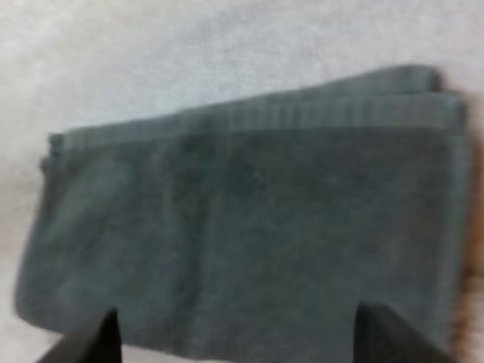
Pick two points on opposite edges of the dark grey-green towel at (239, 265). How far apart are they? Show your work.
Physical span ≈ 15.1 cm
Opposite edges: (226, 359), (265, 96)
Span in pixels = √((265 − 226)² + (359 − 96)²) = 266 px
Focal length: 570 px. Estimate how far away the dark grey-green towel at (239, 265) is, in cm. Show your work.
Depth = focal length × physical span ÷ span in pixels = 570 × 15.1 ÷ 266 = 32.4 cm
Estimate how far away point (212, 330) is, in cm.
33.1
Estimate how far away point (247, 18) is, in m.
0.333
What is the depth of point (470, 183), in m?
0.249
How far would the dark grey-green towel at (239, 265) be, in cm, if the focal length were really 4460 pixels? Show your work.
Depth = focal length × physical span ÷ span in pixels = 4460 × 15.1 ÷ 266 = 253.2 cm
